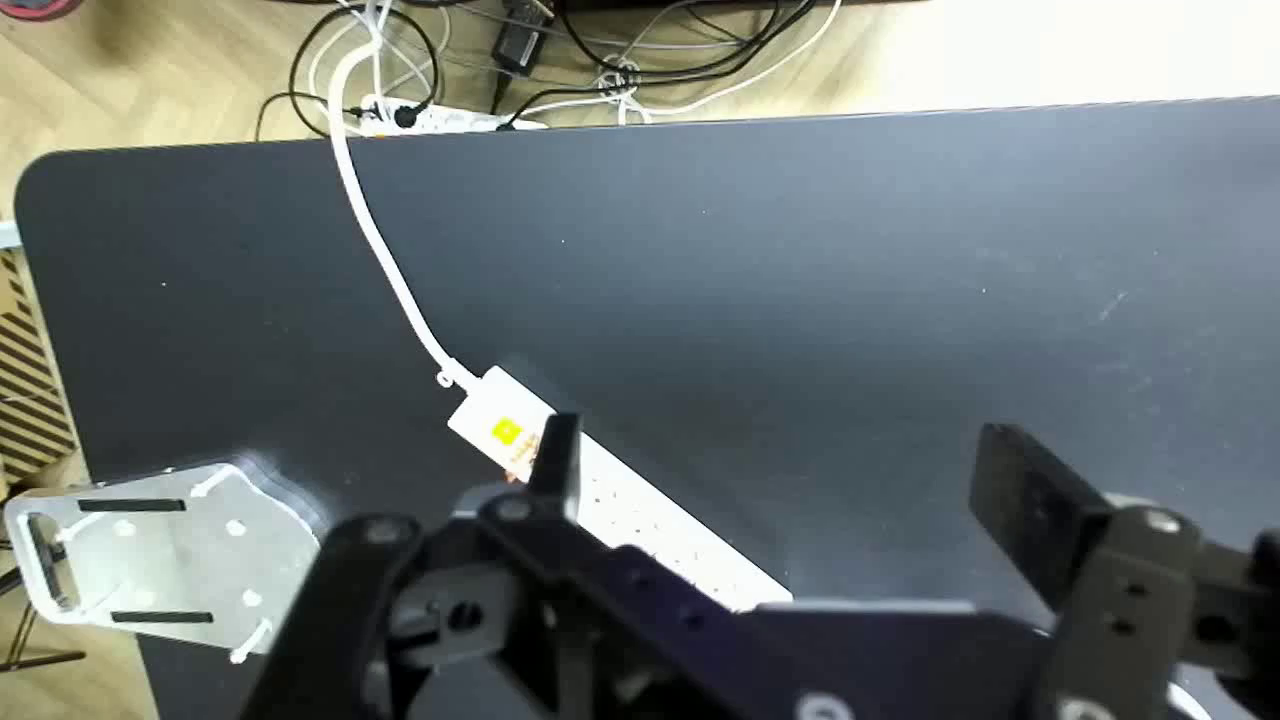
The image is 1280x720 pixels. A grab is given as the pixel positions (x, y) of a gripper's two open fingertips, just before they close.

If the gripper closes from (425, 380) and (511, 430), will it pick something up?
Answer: No

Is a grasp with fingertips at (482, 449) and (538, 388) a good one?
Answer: Yes

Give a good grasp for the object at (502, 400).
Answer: [[467, 446], [524, 369]]

